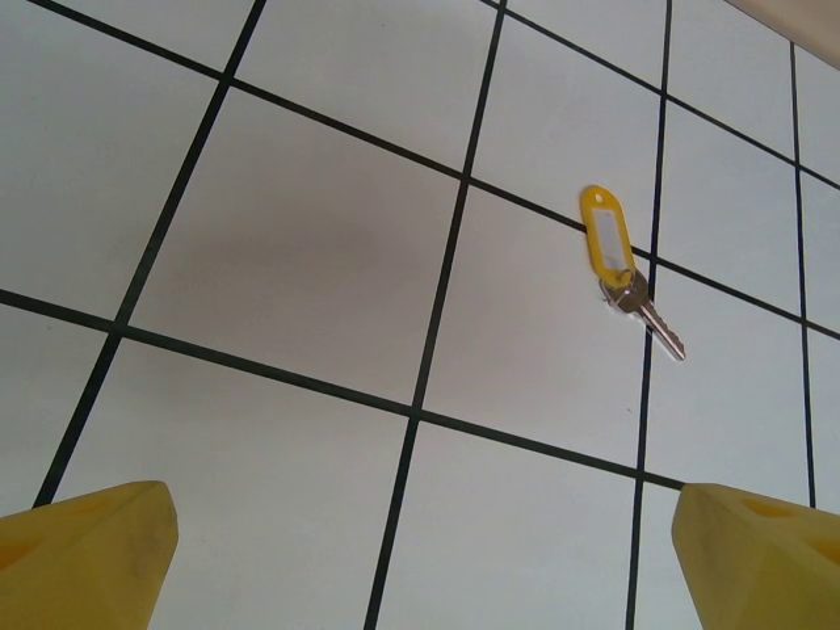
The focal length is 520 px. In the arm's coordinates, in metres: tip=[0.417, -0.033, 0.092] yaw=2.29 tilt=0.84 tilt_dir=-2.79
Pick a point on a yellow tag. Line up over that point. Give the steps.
Yellow tag: pixel (610, 252)
Spot straight below the gripper: (328, 496)
Gap right in the image ≈ 0.122 m
Gap up in the image ≈ 0.103 m
Image right, in the arm's axes = (cos(yaw), sin(yaw)) = (cos(2.29), sin(2.29)) = (-0.659, 0.752)
Image up, in the arm's axes = (-sin(yaw), cos(yaw)) = (-0.752, -0.659)
Move = gap right * image right + gap up * image up = 0.122 * (-0.659, 0.752) + 0.103 * (-0.752, -0.659) = (-0.158, 0.024) m
New position = tip + move = (0.417, -0.033) + (-0.158, 0.024) = (0.259, -0.009) m
Length of the move = sqrt((-0.158)^2 + 0.024^2) = 0.160 m
Already lined up (within 0.02 m)? 0.160 >= 0.02, so no
